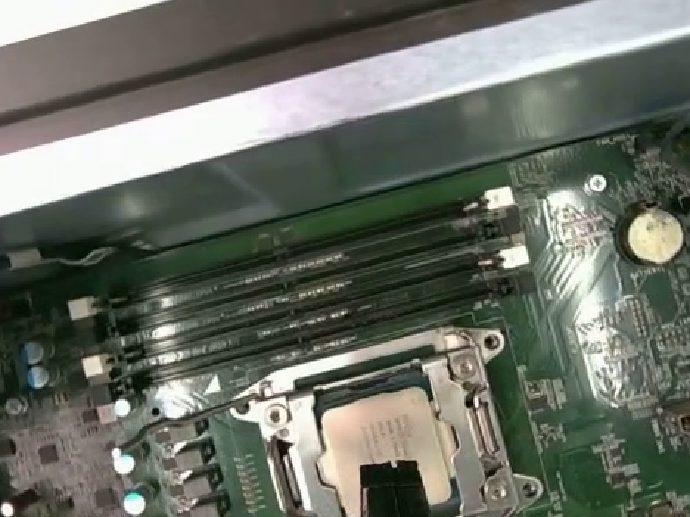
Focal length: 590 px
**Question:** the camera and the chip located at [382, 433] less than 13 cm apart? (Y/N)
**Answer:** N

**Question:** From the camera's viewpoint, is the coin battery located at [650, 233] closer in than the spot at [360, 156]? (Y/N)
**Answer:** N

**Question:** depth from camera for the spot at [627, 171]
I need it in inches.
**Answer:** 8.4

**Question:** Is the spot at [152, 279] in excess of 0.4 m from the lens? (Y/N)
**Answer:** N

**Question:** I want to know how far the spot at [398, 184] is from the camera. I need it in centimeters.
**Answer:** 20.4

